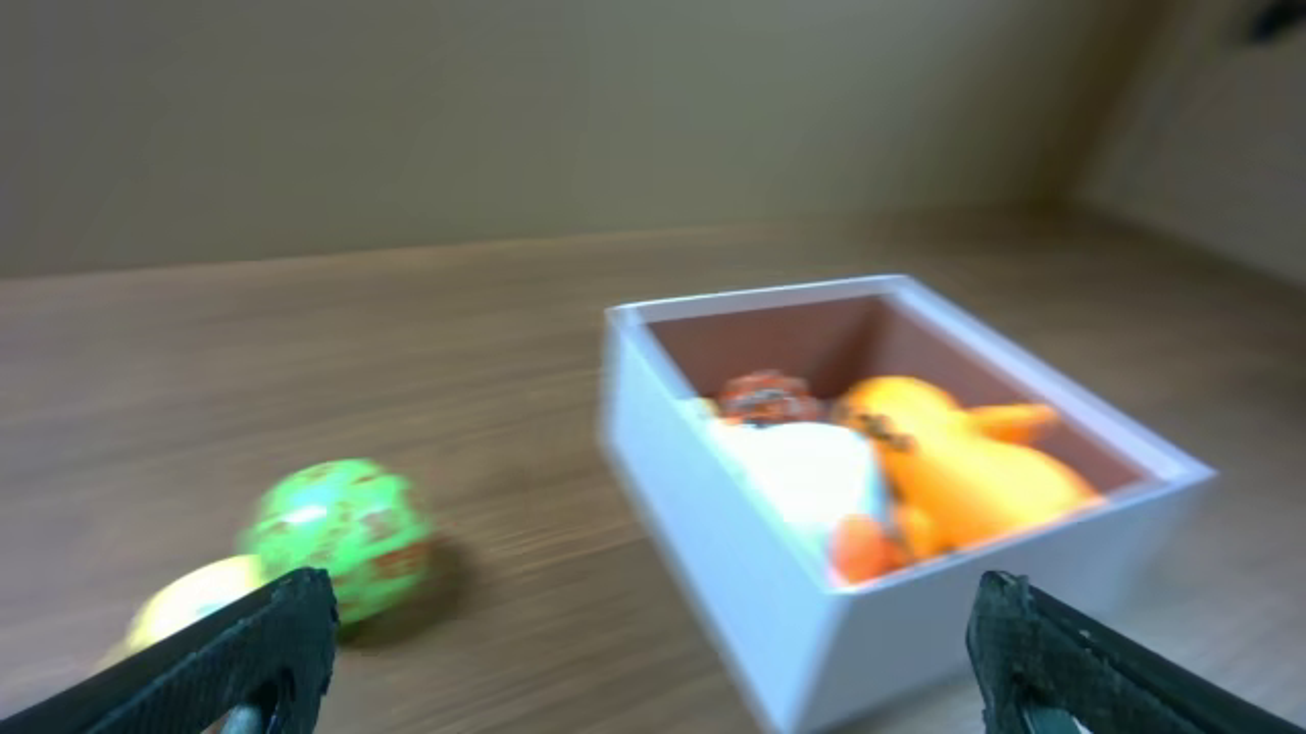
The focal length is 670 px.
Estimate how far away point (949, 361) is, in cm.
38.5
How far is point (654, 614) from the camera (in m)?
0.30
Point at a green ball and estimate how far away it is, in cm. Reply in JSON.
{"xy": [341, 522], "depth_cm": 24.8}
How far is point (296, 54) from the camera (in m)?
0.49
